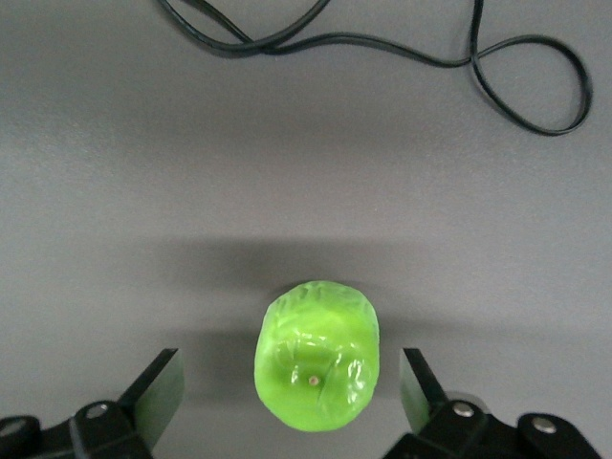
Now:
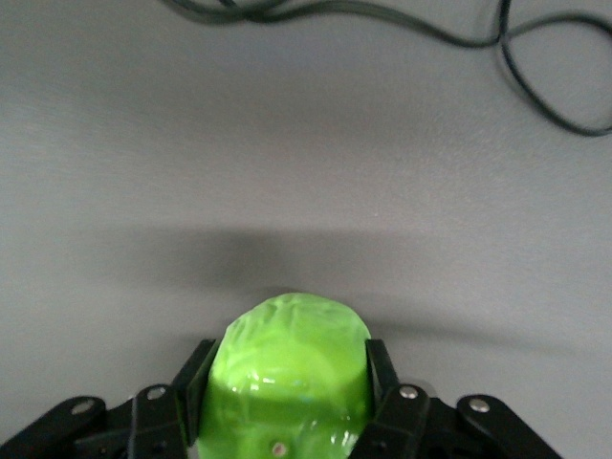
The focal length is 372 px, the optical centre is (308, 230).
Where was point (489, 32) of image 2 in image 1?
[462, 54]
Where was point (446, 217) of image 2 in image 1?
[435, 209]
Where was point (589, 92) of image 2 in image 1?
[548, 99]
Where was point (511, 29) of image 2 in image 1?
[479, 51]
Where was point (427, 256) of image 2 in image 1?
[421, 242]
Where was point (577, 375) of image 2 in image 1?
[553, 338]
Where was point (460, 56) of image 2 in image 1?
[439, 75]
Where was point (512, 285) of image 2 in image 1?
[494, 264]
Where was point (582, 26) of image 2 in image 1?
[538, 46]
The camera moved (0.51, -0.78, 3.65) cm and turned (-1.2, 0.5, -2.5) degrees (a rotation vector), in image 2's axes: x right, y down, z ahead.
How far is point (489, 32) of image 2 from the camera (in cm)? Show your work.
Same point in image 1: (462, 54)
Lens distortion: small
Corrected for the turn = (462, 54) rotated by (1.2, -0.5, 2.5) degrees = (467, 52)
Disparity in x = 467 − 489 = -22 px
Pixels from centre = 467 − 308 = 159 px
Depth = (focal length × move right − pixels from centre × move ahead) ÷ disparity = (372 × 0.51 − 159 × 3.65) ÷ (-22) = (189.72 − 580.35) ÷ (-22) = -390.63 ÷ (-22) = 17.8 cm
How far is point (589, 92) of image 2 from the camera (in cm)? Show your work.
Same point in image 1: (548, 99)
Lens distortion: small
Corrected for the turn = (548, 99) rotated by (1.2, -0.5, 2.5) degrees = (551, 102)
Disparity in x = 551 − 589 = -38 px
Pixels from centre = 551 − 308 = 243 px
Depth = (focal length × move right − pixels from centre × move ahead) ÷ disparity = (372 × 0.51 − 243 × 3.65) ÷ (-38) = (189.72 − 886.95) ÷ (-38) = -697.23 ÷ (-38) = 18.3 cm
